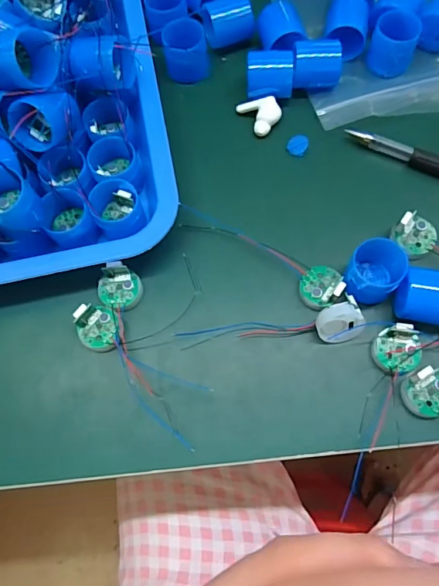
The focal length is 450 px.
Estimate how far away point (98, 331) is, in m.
0.254
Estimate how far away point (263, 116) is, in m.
0.301
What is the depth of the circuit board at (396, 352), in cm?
25.1
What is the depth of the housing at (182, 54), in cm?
31.8
